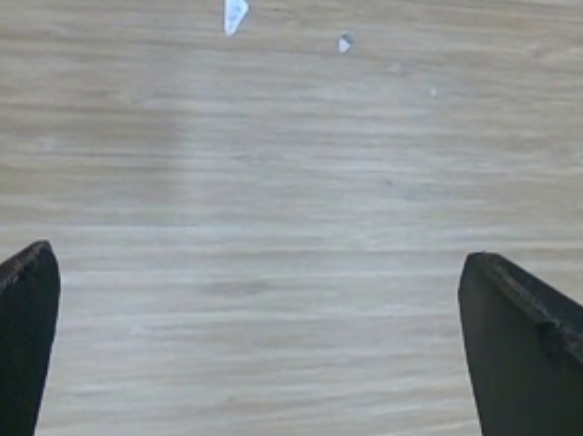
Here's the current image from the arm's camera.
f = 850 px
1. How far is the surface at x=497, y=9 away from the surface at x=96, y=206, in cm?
18.5 cm
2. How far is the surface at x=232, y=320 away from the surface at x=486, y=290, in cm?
21.9 cm
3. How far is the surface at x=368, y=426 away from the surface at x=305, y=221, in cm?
9.6 cm
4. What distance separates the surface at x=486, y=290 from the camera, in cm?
13.4 cm
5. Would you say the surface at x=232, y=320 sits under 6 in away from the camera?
no
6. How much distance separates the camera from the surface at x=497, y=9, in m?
0.355 m
